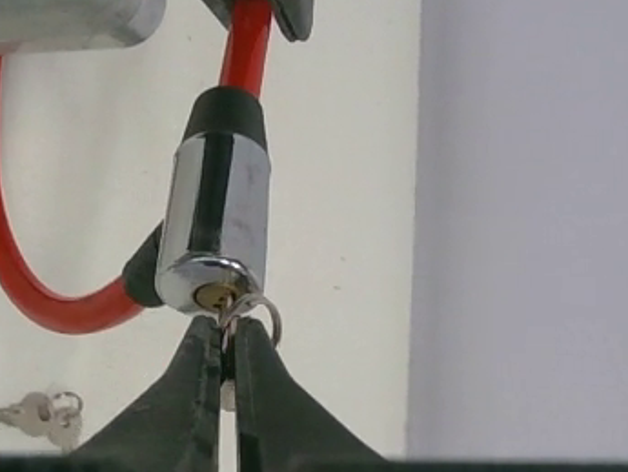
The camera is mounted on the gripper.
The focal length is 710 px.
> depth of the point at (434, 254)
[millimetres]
673 millimetres.
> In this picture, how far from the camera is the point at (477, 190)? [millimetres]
667 millimetres.
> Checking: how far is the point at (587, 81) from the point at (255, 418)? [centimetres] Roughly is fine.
61 centimetres.
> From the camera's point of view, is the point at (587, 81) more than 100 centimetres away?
No.
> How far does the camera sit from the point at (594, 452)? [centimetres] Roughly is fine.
58 centimetres.
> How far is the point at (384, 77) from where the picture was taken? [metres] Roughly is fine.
0.62 metres.
